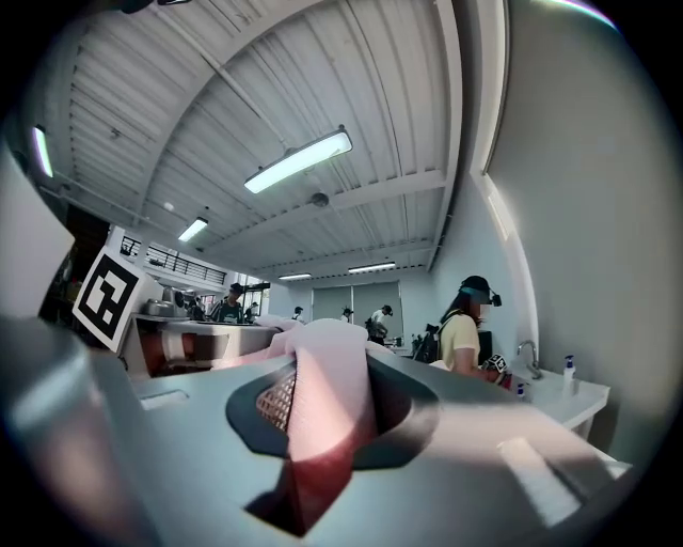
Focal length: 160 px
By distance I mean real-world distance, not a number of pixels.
**Question:** distance from the spot at (217, 258) to the spot at (340, 202)?
**Answer:** Somewhere around 3.73 m.

**Question:** What's the depth of the spot at (340, 202) in this frame?
**Answer:** Maybe 2.07 m.

**Question:** Could you estimate how far the spot at (337, 126) is from the camera?
**Answer:** The depth is 1.22 m.

**Question:** What's the front-to-back distance from the spot at (318, 192) to the spot at (419, 311), relative to the camera?
**Answer:** 2.41 m farther.

**Question:** Is it the case that the spot at (217, 258) is closer to the camera than the spot at (245, 153)?
**Answer:** No

